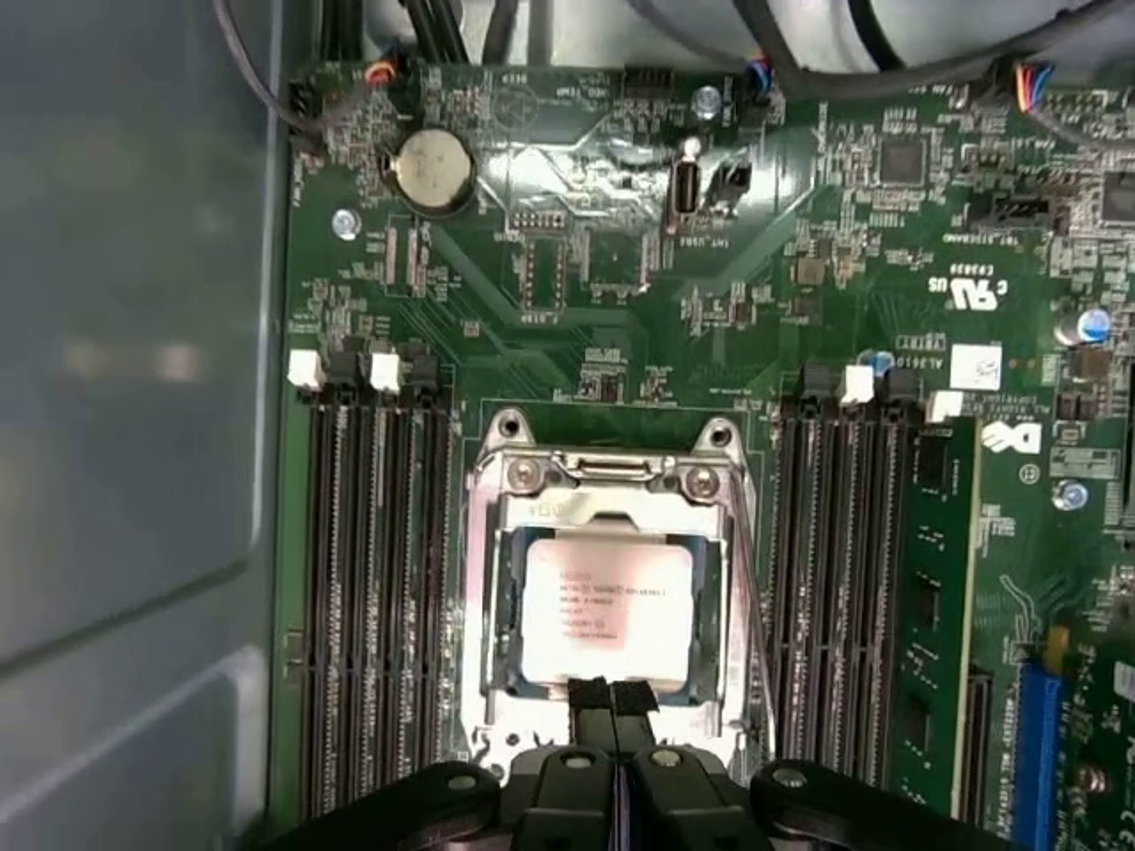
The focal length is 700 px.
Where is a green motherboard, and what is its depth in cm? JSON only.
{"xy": [628, 275], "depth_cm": 18.6}
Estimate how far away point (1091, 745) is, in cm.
16.4
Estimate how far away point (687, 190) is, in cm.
17.4
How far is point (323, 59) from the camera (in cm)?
20.0
